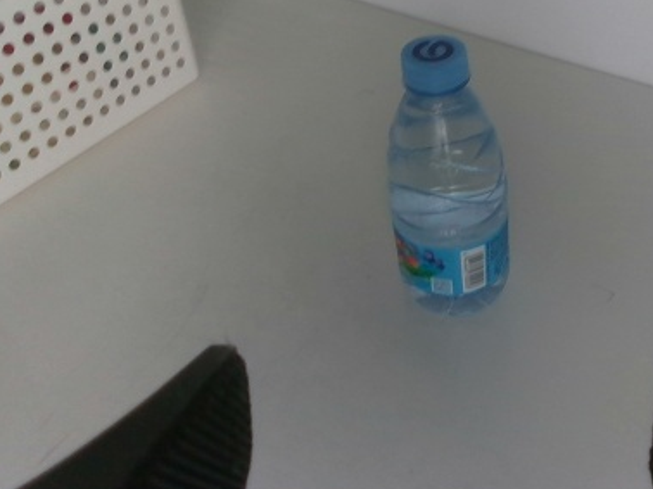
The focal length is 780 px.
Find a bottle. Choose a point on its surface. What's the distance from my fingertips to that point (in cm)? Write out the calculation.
Where the fingertips would meet: at (456, 398), depth ≈ 11.9 cm
Bottle: at (451, 178), depth ≈ 37.8 cm
Forward = object depth - fingertip depth = 37.8 - 11.9 = 25.9 cm
Right of the fingertips ≈ 1.2 cm
Down from the fingertips ≈ -3.7 cm
Straight-line distance = √(forward² + right² + down²) = √(25.9² + 1.2² + (-3.7)²) = 26.2 cm
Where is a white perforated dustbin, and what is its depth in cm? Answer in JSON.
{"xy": [18, 37], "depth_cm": 51.4}
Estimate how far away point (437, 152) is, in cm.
37.1
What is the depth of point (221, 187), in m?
0.573
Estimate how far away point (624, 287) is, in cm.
47.3
